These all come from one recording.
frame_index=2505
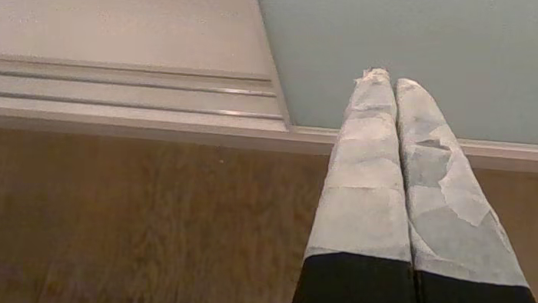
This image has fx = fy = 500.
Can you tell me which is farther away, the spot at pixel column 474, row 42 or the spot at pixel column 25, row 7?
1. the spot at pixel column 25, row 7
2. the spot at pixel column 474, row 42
1.

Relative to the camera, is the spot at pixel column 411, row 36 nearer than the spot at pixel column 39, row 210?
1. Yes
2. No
1.

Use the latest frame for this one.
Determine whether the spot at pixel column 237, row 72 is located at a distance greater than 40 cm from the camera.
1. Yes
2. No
1.

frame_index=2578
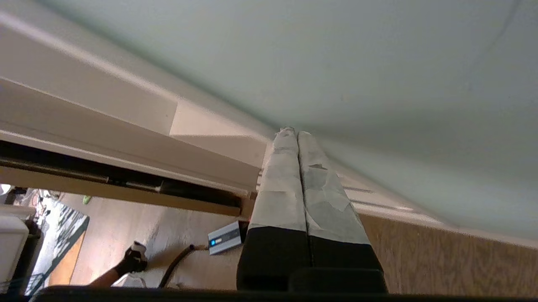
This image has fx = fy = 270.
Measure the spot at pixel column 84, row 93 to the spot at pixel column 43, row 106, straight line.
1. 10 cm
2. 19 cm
1.

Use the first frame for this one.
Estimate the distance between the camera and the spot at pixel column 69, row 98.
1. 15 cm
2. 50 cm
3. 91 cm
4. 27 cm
3.

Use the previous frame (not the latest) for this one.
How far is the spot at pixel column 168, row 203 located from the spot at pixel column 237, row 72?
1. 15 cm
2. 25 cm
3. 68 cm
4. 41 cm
2.

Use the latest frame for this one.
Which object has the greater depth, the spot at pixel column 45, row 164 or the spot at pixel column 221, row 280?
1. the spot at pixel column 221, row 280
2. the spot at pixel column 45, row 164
1.

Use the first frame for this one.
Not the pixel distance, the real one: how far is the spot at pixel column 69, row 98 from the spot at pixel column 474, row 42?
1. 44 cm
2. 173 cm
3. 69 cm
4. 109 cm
3.

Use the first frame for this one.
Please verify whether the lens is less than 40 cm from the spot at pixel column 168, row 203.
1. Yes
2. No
2.

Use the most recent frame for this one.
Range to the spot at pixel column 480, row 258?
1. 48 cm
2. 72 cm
2.

